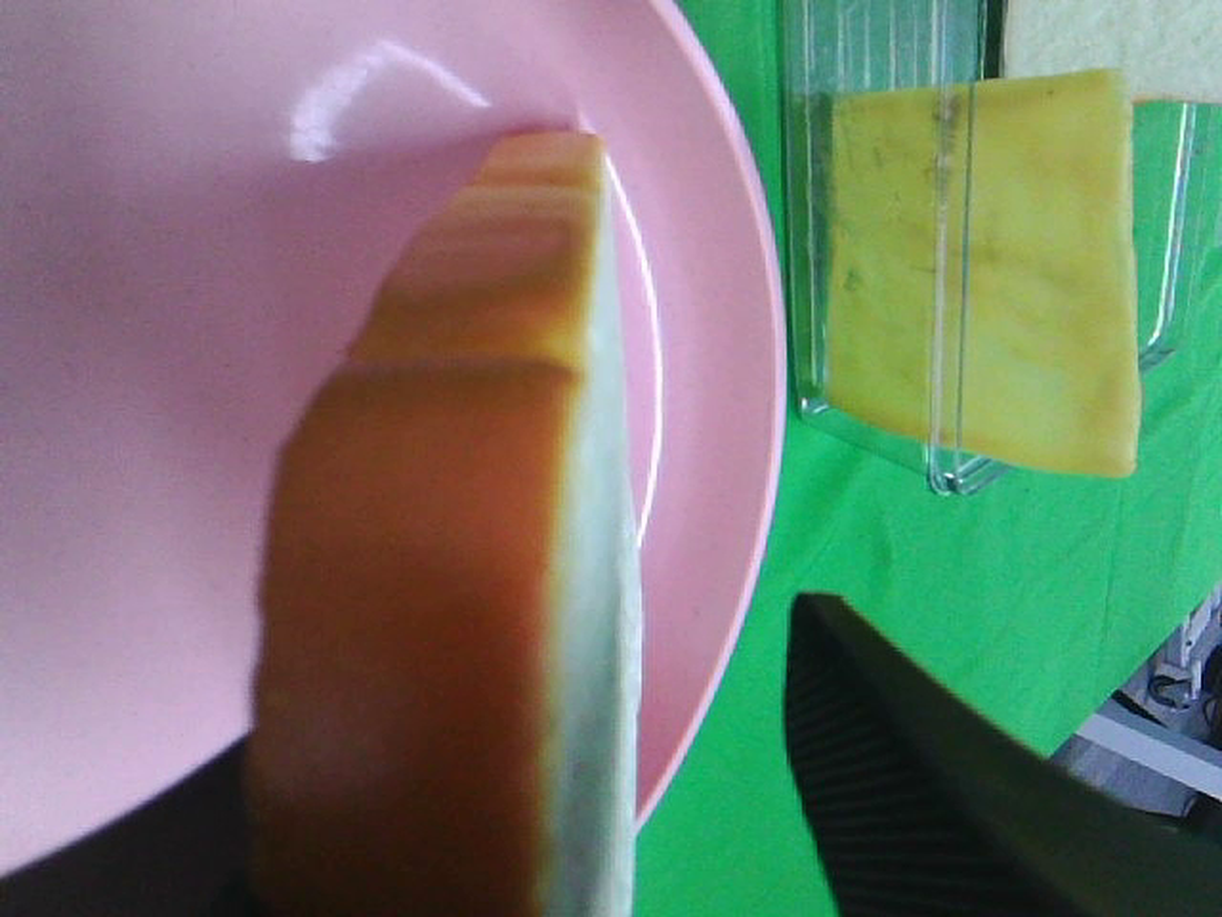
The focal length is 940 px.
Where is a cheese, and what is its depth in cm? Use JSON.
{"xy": [1045, 377], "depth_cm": 19.5}
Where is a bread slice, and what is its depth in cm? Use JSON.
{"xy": [443, 749], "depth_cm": 5.9}
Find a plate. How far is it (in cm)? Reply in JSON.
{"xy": [222, 167], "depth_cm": 14.0}
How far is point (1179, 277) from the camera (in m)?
0.290
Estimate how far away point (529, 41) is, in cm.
15.9
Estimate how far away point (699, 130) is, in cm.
17.2
